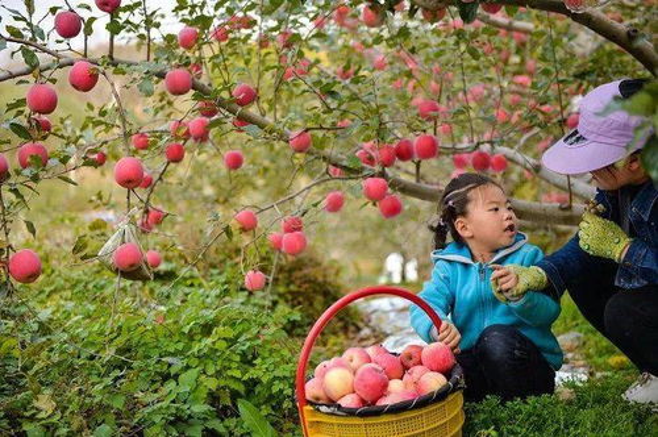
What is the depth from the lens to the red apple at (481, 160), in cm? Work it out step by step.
Edge pixels: (480, 150), (480, 171)
Real size parallel to the image plane ≈ 9.4 cm
Size in the image = 171 - 150 = 21 px
Focal length ≈ 790 px
Distance from the camera = focal length · real size / size in the image = 790 · 9.4 / 21 = 353.6 cm
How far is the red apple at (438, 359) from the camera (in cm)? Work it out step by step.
Edge pixels: (420, 358), (455, 358)
Real size parallel to the image plane ≈ 10.0 cm
Size in the image = 455 - 420 = 35 px
Distance from the camera = focal length · real size / size in the image = 790 · 10.0 / 35 = 225.7 cm
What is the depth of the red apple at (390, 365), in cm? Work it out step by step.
Edge pixels: (379, 353), (401, 378)
Real size parallel to the image plane ≈ 9.9 cm
Size in the image = √((401 - 379)² + (378 - 353)²) = 33 px
Distance from the camera = focal length · real size / size in the image = 790 · 9.9 / 33 = 237.0 cm
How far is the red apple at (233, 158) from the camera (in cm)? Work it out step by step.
Edge pixels: (223, 159), (244, 159)
Real size parallel to the image plane ≈ 8.9 cm
Size in the image = 244 - 223 = 21 px
Distance from the camera = focal length · real size / size in the image = 790 · 8.9 / 21 = 334.8 cm
